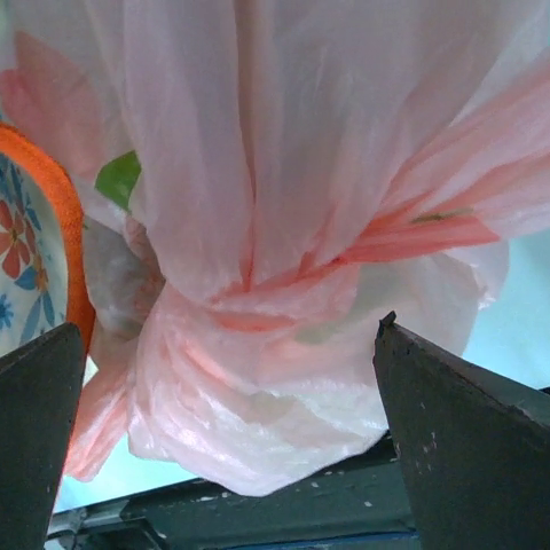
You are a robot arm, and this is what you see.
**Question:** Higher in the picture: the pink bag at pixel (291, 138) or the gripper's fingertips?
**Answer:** In the picture, the pink bag at pixel (291, 138) appears higher than the gripper's fingertips.

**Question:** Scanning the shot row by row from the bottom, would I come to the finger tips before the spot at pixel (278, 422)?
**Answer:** No.

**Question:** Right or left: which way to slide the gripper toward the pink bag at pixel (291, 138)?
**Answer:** That's right.

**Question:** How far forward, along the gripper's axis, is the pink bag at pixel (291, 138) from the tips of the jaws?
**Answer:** Looks like 9.5 centimetres.

